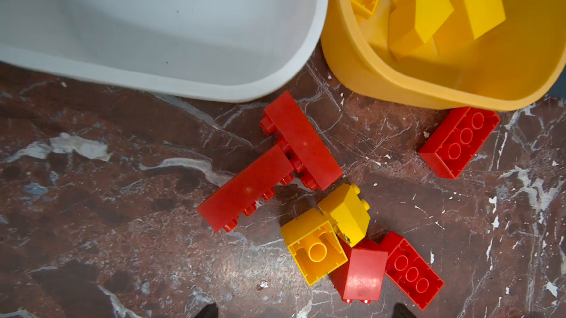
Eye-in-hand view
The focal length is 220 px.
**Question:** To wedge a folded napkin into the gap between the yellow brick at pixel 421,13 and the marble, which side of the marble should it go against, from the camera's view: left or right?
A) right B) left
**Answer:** A

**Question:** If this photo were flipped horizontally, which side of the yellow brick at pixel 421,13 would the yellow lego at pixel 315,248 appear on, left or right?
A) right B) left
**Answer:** A

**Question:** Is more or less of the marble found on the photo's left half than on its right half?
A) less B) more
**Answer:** B

